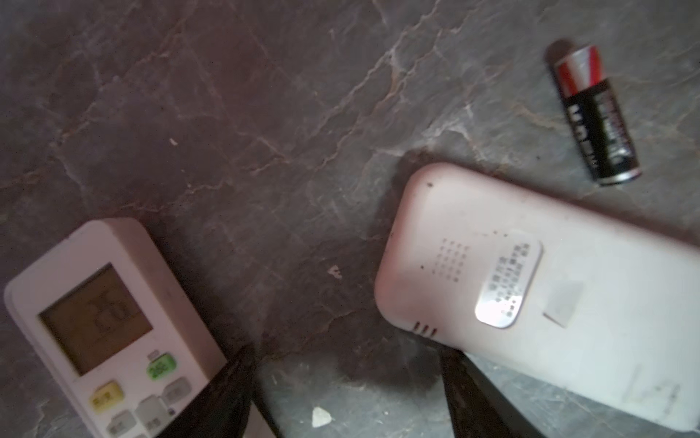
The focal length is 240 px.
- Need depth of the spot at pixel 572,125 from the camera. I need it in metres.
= 0.085
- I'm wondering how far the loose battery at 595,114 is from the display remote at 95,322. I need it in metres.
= 0.184
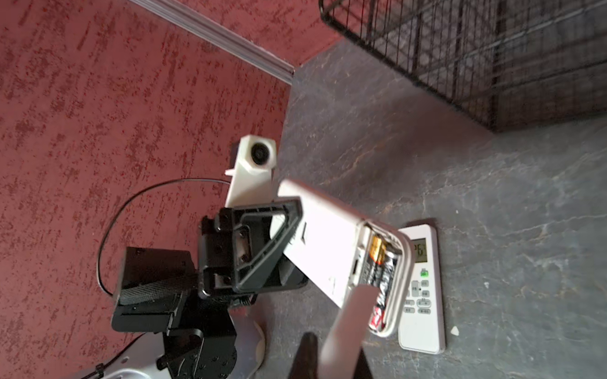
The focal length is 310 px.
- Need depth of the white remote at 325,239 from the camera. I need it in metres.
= 0.201
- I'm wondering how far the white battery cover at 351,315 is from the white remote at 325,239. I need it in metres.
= 0.118
